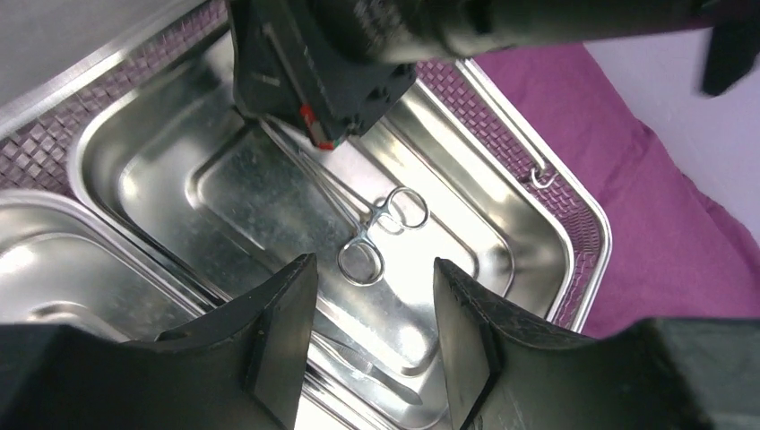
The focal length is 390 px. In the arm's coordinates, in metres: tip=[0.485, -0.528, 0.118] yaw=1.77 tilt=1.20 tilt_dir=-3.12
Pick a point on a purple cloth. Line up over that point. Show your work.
Purple cloth: at (685, 263)
Where the gripper would land: (315, 284)
Offset right in the picture ≈ 0.385 m
Offset up in the picture ≈ 0.040 m
Picture right, in the arm's axes = (cos(yaw), sin(yaw)) = (cos(1.77), sin(1.77)) = (-0.198, 0.980)
Picture up, in the arm's axes = (-sin(yaw), cos(yaw)) = (-0.980, -0.198)
Move = offset right * picture right + offset up * picture up = 0.385 * (-0.198, 0.980) + 0.040 * (-0.980, -0.198) = (-0.115, 0.369) m
Target = tip + move = (0.485, -0.528) + (-0.115, 0.369) = (0.370, -0.159) m
Length of the move = sqrt((-0.115)^2 + 0.369^2) = 0.387 m
Lined up already (within 0.02 m)? 0.387 >= 0.02, so no
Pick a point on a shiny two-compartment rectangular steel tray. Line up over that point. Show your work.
Shiny two-compartment rectangular steel tray: at (183, 175)
Where the gripper would land: (315, 284)
Offset right in the picture ≈ -0.074 m
Offset up in the picture ≈ 0.052 m
Picture right, in the arm's axes = (cos(yaw), sin(yaw)) = (cos(1.77), sin(1.77)) = (-0.198, 0.980)
Picture up, in the arm's axes = (-sin(yaw), cos(yaw)) = (-0.980, -0.198)
Move = offset right * picture right + offset up * picture up = -0.074 * (-0.198, 0.980) + 0.052 * (-0.980, -0.198) = (-0.036, -0.083) m
Target = tip + move = (0.485, -0.528) + (-0.036, -0.083) = (0.449, -0.611) m
Length of the move = sqrt((-0.036)^2 + (-0.083)^2) = 0.090 m
Lined up already (within 0.02 m)? 0.090 >= 0.02, so no
